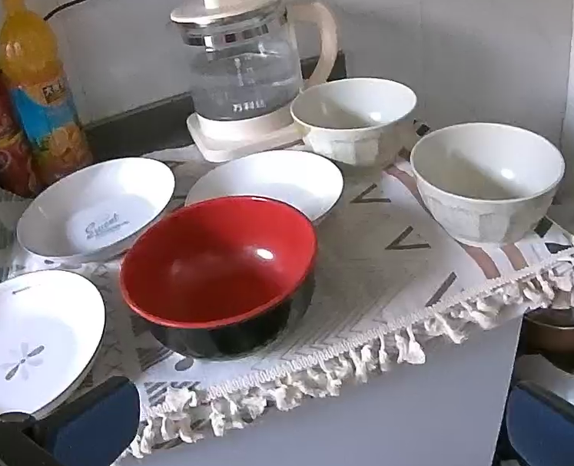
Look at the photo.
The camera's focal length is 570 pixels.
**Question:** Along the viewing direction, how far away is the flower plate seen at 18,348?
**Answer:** Around 50.3 cm.

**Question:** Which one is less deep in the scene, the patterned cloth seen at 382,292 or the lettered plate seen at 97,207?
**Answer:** The patterned cloth.

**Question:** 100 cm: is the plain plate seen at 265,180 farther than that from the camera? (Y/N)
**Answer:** N.

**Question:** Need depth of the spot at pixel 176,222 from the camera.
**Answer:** Around 51.2 cm.

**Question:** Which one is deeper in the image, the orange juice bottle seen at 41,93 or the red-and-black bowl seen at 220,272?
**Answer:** The orange juice bottle.

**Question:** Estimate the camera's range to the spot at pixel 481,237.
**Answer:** Around 51.5 cm.

